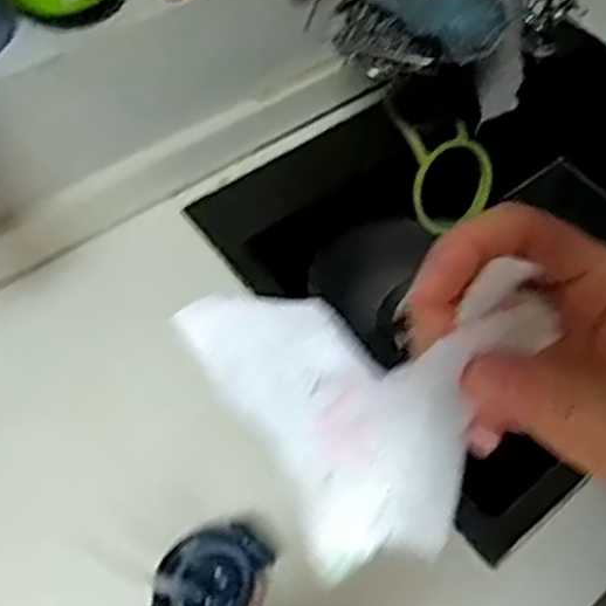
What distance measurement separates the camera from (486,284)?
21.1cm

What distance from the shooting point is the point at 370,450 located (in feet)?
0.66

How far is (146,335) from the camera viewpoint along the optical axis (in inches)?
26.52

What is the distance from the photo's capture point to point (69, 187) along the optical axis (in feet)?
2.38

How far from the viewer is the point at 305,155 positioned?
2.617 feet

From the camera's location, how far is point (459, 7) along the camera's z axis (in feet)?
1.86

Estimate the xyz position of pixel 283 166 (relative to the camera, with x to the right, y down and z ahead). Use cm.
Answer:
(-1.5, -13.8, 79.3)

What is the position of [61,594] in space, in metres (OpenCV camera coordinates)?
(-0.164, 0.204, 0.620)

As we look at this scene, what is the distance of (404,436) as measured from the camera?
0.20m

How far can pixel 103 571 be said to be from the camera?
622mm

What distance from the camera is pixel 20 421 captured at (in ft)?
2.13

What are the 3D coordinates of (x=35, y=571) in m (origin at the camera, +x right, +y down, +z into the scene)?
(-0.183, 0.189, 0.626)

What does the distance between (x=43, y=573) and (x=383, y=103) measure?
51.6cm
